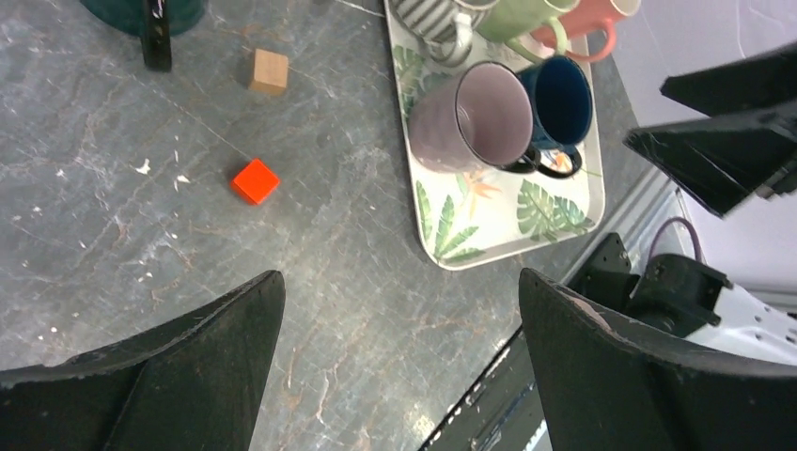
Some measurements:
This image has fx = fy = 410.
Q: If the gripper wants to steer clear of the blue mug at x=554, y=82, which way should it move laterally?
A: left
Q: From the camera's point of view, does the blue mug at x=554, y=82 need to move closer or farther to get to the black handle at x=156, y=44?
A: closer
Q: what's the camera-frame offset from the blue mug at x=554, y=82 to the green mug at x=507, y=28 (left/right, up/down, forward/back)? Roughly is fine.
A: left 4 cm / up 6 cm / forward 1 cm
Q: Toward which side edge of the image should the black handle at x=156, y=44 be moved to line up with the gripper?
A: right
